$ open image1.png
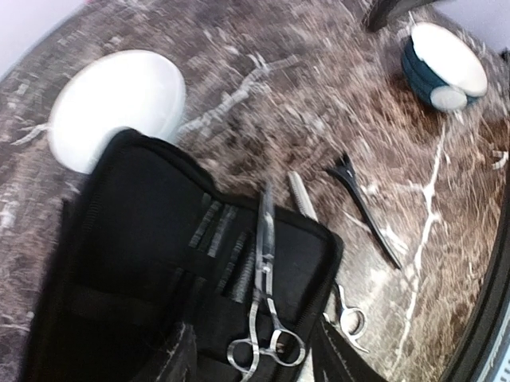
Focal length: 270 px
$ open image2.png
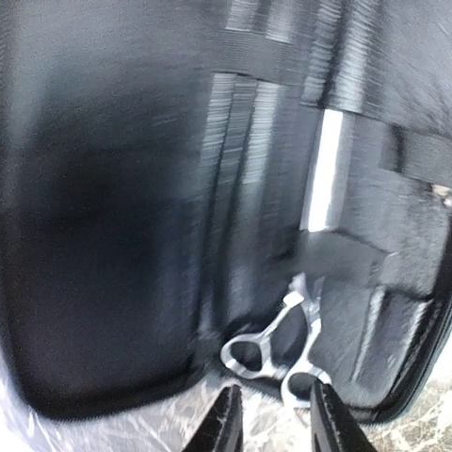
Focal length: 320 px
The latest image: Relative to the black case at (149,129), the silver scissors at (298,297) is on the right in the image.
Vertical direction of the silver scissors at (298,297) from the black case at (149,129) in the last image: down
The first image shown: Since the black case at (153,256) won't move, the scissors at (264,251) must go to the left in the image to meet it.
